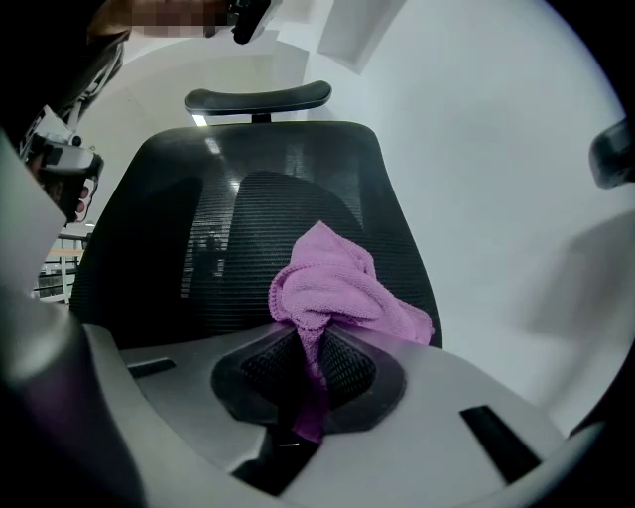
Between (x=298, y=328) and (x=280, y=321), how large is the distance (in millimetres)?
13

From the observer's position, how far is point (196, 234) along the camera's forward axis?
12.8 cm

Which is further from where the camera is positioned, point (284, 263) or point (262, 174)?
point (262, 174)

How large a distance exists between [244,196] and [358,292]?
0.15 m

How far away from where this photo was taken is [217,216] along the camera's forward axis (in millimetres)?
138

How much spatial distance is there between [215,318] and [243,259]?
0.06 meters

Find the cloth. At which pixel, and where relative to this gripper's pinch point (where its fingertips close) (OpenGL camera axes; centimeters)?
(332,282), offset (2.1, 3.0, 1.0)

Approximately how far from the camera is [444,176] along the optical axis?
190 mm

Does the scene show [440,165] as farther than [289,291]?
Yes

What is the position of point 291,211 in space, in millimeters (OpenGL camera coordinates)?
(-21, 37, -150)

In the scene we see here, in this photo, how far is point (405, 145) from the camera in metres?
0.26

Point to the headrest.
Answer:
(258, 98)

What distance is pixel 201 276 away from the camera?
0.12m

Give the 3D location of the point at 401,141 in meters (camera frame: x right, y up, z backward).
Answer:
(0.203, 0.241, -0.267)

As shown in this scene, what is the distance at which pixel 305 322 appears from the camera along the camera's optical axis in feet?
0.29

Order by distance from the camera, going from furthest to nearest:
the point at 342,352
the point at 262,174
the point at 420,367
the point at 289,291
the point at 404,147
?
the point at 404,147, the point at 262,174, the point at 289,291, the point at 342,352, the point at 420,367

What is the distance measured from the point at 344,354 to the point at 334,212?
0.423 ft

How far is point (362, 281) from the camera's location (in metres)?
0.10

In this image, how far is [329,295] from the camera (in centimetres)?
9.3
